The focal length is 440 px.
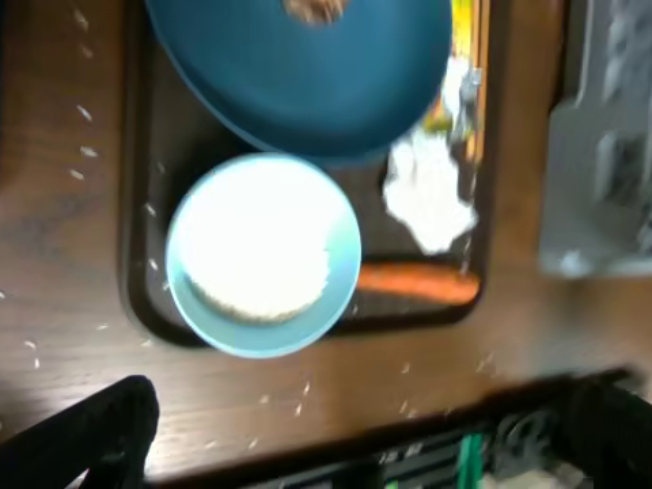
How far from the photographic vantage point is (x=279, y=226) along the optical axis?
301 millimetres

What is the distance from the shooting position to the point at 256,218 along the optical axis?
29.6 cm

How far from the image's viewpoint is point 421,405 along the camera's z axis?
393 mm

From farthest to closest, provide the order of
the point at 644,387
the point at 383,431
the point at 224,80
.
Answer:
1. the point at 644,387
2. the point at 383,431
3. the point at 224,80

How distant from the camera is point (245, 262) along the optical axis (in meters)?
0.297

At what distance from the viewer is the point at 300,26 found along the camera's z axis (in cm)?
30.6

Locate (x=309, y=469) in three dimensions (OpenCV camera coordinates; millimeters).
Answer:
(-12, 172, 339)

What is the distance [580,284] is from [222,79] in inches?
17.44

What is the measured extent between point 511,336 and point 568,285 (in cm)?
10.4

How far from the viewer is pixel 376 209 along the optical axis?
35.1 cm

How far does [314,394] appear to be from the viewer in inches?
13.46

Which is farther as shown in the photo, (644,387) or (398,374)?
(644,387)

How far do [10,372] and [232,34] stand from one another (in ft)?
0.771

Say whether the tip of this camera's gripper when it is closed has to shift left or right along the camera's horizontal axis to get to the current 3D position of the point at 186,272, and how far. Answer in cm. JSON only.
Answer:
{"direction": "left", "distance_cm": 9.1}

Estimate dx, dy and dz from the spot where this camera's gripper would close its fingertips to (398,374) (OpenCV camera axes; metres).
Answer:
(0.055, 0.078, 0.282)

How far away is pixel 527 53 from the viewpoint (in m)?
0.413

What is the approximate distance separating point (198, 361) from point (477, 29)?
1.153ft

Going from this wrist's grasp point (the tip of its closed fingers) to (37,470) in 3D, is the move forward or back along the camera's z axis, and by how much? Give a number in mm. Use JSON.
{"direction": "back", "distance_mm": 29}

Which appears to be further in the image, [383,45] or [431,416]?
[431,416]

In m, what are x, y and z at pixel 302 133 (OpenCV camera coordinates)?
(-0.016, -0.076, 0.307)

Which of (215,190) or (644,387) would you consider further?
(644,387)

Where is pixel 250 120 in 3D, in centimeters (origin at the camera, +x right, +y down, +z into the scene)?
(-4.8, -8.1, 29.2)

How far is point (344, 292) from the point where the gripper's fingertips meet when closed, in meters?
0.204

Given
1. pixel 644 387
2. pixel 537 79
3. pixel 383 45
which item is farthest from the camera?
pixel 644 387

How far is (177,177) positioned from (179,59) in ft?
0.226

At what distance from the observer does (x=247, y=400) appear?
318 millimetres

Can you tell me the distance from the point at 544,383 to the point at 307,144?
381mm
